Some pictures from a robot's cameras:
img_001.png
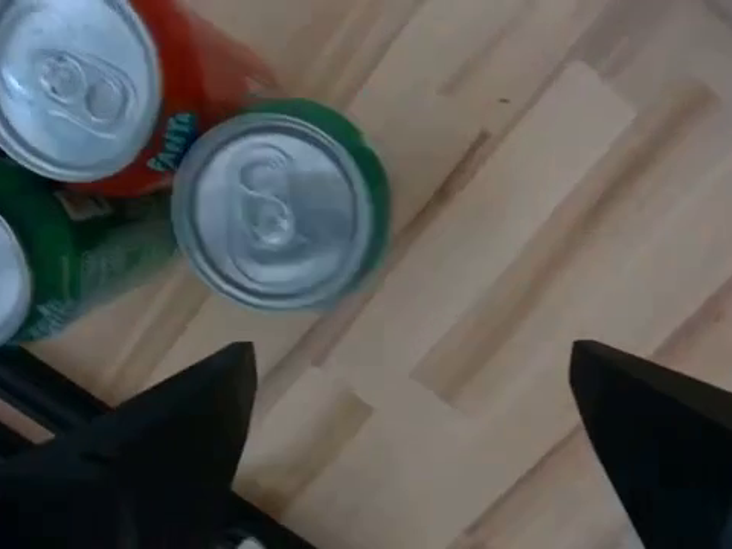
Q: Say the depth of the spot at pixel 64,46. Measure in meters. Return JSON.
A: {"answer_m": 0.13}
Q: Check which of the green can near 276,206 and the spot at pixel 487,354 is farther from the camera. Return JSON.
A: {"answer": "spot at pixel 487,354"}
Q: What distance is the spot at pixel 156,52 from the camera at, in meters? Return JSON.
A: {"answer_m": 0.13}
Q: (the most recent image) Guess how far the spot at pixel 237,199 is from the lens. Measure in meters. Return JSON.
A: {"answer_m": 0.14}
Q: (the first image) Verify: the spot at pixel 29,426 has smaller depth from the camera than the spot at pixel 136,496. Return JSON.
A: {"answer": false}
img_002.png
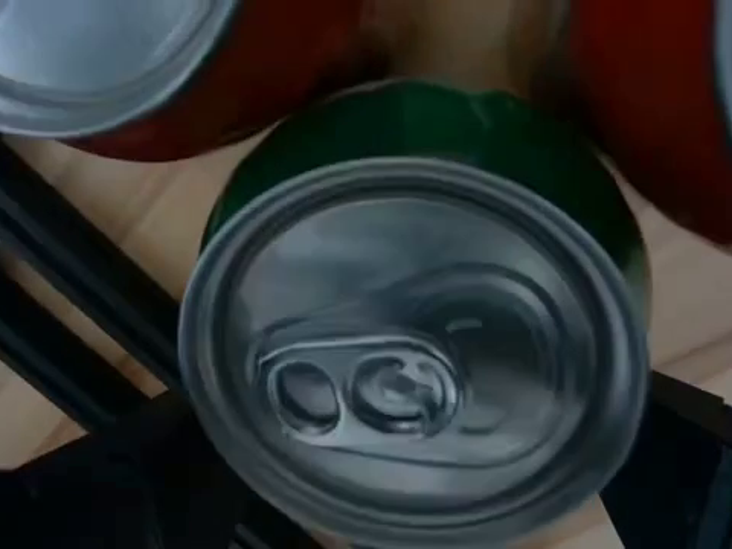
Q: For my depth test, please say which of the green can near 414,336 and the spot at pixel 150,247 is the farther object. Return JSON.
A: {"answer": "spot at pixel 150,247"}
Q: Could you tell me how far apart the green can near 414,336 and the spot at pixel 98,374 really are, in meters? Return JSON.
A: {"answer_m": 0.21}
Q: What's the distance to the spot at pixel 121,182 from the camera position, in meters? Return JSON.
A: {"answer_m": 0.19}
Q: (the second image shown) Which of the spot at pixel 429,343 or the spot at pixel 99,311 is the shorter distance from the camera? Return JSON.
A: {"answer": "spot at pixel 429,343"}
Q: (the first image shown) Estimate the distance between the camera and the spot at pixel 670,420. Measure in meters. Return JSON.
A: {"answer_m": 0.08}
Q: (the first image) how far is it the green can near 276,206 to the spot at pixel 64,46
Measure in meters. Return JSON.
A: {"answer_m": 0.07}
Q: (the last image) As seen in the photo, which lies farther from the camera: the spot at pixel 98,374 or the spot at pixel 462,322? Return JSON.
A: {"answer": "spot at pixel 98,374"}
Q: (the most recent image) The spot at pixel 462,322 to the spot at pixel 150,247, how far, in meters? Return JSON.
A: {"answer_m": 0.17}
